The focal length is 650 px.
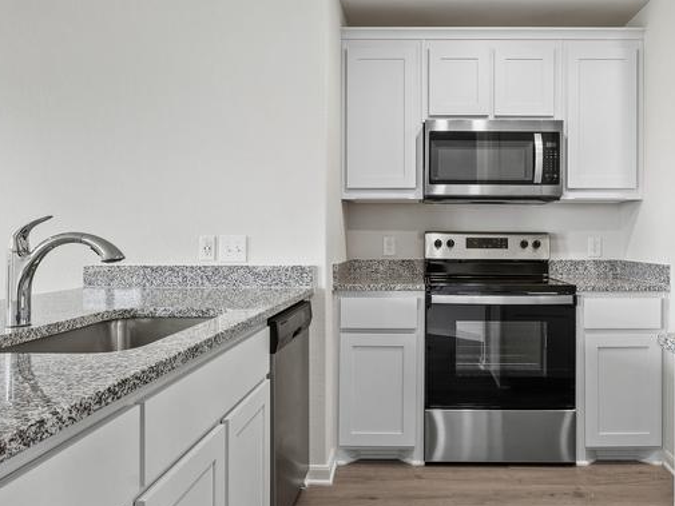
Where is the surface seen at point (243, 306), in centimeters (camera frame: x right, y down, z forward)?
(-30, 17, 215)

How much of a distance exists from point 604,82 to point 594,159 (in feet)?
1.35

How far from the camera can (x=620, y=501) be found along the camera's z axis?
2.64 meters

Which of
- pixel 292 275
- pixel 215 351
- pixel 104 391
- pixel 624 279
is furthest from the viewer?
pixel 624 279

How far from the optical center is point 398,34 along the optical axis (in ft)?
11.1

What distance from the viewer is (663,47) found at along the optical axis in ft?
9.90

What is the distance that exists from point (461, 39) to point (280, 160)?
4.04 ft

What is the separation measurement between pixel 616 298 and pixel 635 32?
1.41 metres

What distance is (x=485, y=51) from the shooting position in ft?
11.0

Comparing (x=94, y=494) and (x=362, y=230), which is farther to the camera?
(x=362, y=230)

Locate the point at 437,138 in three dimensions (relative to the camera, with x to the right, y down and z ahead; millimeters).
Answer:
(529, -600, 3327)

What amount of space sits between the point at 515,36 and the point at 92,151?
2175 millimetres

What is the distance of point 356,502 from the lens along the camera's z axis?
2.73 meters

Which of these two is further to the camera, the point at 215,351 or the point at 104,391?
the point at 215,351

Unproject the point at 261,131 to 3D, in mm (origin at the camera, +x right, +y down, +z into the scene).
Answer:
(-336, -550, 2943)

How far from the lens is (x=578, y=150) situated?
332 cm

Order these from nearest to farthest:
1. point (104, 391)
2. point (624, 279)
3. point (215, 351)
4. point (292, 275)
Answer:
point (104, 391) < point (215, 351) < point (292, 275) < point (624, 279)

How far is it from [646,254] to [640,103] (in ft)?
2.62

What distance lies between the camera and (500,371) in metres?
3.07

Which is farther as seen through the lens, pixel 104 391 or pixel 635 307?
pixel 635 307

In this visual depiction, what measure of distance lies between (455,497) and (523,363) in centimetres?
72

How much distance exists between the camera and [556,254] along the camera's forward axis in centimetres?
370

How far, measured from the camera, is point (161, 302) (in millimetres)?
2395
